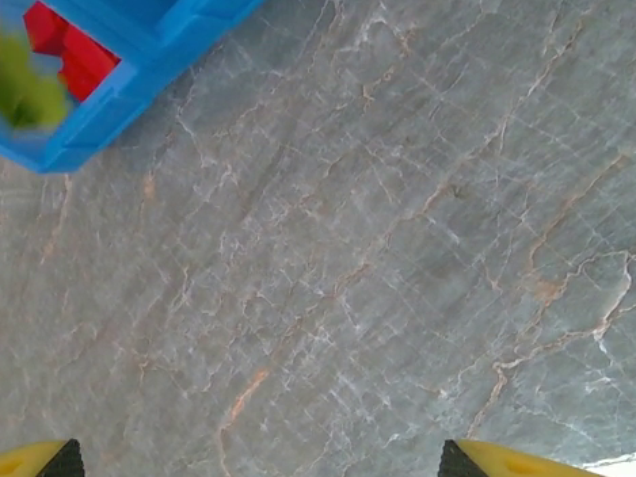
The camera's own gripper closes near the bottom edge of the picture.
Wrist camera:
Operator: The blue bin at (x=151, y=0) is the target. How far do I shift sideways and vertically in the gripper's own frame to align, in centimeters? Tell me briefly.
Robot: Go 6.4 cm left and 7.6 cm up.
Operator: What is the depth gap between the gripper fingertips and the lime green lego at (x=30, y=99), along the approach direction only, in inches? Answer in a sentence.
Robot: Ignoring sideways offset, the lime green lego at (x=30, y=99) is ahead of the fingertips along the approach axis by 4.6 in.
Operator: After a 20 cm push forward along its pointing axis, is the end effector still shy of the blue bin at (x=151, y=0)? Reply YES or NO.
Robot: YES
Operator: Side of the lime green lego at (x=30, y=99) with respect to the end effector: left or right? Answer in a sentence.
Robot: To reach the lime green lego at (x=30, y=99), the hand has to go left.
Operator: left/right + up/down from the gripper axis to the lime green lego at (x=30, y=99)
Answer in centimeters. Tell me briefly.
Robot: Shift 7.8 cm left and 4.4 cm up.
